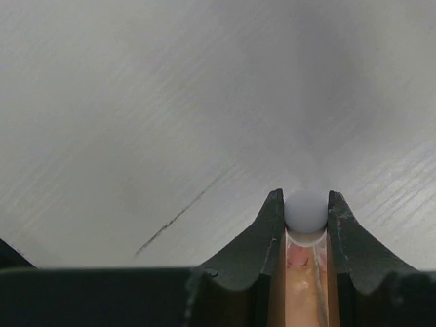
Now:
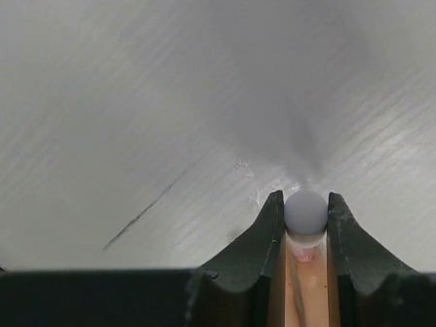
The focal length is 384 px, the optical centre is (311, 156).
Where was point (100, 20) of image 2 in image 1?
[153, 37]
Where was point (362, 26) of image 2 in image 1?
[385, 44]
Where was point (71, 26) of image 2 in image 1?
[127, 43]
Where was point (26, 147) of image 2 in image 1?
[76, 152]
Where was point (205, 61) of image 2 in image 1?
[242, 74]
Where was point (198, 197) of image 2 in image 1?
[228, 204]
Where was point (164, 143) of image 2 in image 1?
[200, 150]
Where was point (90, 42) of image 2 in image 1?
[141, 57]
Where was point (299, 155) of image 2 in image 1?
[326, 165]
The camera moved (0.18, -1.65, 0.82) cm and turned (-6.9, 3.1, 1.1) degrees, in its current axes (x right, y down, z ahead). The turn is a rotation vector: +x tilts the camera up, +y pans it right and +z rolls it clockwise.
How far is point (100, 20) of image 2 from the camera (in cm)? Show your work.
In image 1: (153, 37)
Lens distortion: small
Without the rotation = (153, 37) rotated by (6.9, -3.1, -1.1) degrees = (117, -16)
Shift in y = -16 - 20 = -36 px
Pixels from centre = -16 - 156 = -172 px
Depth = (focal length * move down - pixels from centre * move ahead) / shift = (384 * (-1.65) - (-172) * 0.82) / (-36) = (-633.6 - (-141.04)) / (-36) = -492.56 / (-36) = 13.7 cm
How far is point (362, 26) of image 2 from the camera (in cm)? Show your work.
In image 1: (385, 44)
Lens distortion: small
Without the rotation = (385, 44) rotated by (6.9, -3.1, -1.1) degrees = (364, -8)
Shift in y = -8 - 26 = -34 px
Pixels from centre = -8 - 156 = -164 px
Depth = (focal length * move down - pixels from centre * move ahead) / shift = (384 * (-1.65) - (-164) * 0.82) / (-34) = (-633.6 - (-134.48)) / (-34) = -499.12 / (-34) = 14.7 cm
